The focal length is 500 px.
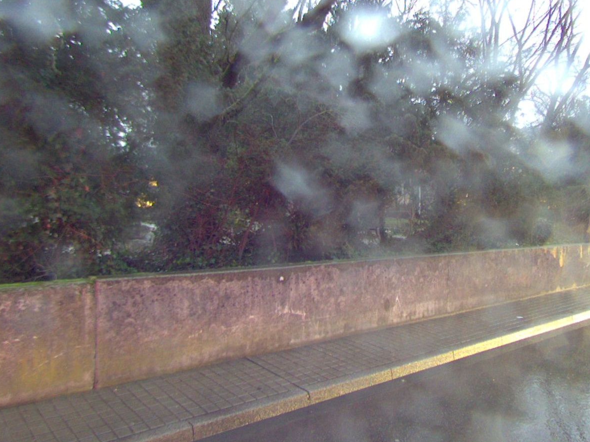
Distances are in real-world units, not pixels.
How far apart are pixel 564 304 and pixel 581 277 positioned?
7.16 ft

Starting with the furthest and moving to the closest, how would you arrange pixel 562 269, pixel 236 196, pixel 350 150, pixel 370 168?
1. pixel 562 269
2. pixel 350 150
3. pixel 370 168
4. pixel 236 196

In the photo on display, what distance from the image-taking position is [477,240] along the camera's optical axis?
9189mm

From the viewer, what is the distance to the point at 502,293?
300 inches

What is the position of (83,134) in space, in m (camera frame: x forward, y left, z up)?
(5.91, 2.47, 0.97)

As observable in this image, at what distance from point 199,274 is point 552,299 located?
5.67 meters

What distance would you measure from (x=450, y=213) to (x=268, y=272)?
4.03 m

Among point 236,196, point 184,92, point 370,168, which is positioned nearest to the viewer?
point 184,92

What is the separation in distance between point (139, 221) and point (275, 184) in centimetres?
180

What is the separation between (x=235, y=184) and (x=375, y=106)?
3.32 m

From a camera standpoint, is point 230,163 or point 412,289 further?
point 230,163

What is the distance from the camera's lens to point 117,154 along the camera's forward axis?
5.72 m

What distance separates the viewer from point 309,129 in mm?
8750

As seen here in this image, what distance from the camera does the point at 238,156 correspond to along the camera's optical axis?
659 centimetres

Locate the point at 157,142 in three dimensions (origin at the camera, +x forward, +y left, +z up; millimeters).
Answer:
(7227, 1967, 1092)

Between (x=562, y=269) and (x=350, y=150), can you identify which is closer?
(x=350, y=150)

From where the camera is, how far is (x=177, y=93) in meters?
6.01

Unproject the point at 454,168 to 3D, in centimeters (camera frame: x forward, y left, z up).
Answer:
(969, -317, 100)

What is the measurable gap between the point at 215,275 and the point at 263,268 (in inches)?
24.8

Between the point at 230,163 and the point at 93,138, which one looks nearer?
the point at 93,138

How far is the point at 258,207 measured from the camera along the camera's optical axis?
25.2ft

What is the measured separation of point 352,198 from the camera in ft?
23.9

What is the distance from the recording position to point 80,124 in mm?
5865
